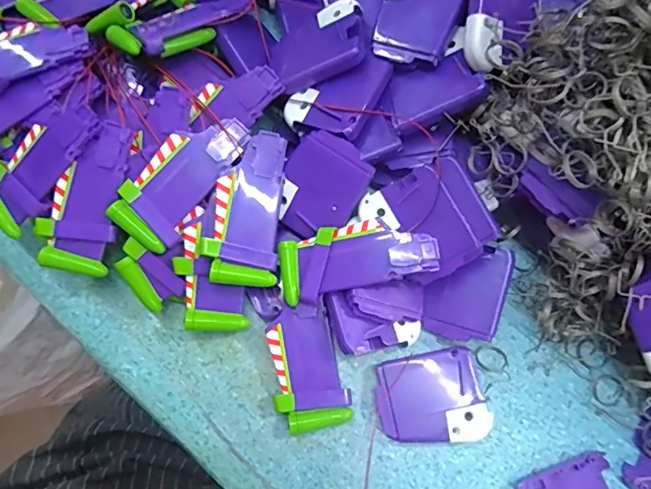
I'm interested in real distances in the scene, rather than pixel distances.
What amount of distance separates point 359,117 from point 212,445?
0.212 m

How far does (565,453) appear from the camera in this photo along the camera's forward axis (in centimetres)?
28.3

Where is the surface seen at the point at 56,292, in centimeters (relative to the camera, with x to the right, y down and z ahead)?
(-17.2, 3.1, 31.1)

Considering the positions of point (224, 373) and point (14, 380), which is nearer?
point (224, 373)

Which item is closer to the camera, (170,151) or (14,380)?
(170,151)

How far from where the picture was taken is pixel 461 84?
0.274 m

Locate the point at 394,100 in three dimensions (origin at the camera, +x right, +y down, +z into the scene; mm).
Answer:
(42, -87, 296)

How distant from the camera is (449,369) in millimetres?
285

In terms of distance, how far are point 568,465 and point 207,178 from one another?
0.265 metres

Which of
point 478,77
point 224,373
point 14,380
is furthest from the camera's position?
point 14,380

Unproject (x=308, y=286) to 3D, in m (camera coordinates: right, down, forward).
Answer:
(-0.010, 0.024, 0.279)

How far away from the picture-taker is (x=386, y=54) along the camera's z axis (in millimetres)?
293

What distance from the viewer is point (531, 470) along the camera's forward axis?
280mm

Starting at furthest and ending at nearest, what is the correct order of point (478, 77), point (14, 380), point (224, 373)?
point (14, 380) > point (224, 373) > point (478, 77)

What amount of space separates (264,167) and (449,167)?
0.358ft

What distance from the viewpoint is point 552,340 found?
11.72 inches

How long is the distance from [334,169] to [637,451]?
241 mm

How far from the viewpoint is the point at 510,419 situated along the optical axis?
0.947ft

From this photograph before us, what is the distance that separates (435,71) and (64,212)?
0.758 feet

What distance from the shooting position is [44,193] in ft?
0.932

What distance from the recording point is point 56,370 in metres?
0.689

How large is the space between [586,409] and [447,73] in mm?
215

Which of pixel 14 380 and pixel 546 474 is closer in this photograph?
pixel 546 474
